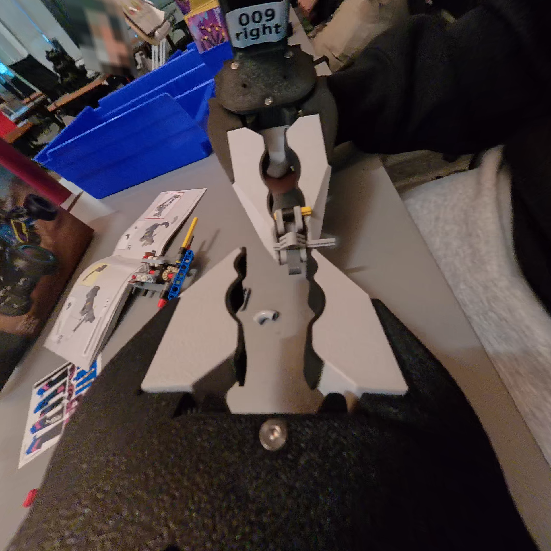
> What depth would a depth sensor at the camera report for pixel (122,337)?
24.2 centimeters
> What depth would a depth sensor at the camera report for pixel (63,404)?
22.0 centimeters
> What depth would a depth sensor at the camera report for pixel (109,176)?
42.5 centimeters
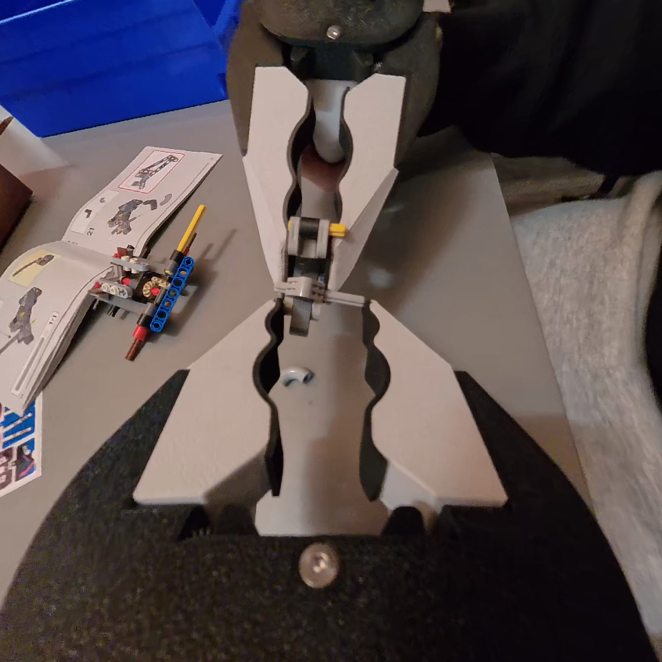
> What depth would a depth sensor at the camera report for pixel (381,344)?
10.6 centimeters
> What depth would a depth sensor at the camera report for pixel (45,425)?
21.1 centimeters
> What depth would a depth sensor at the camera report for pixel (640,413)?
19.6 centimeters
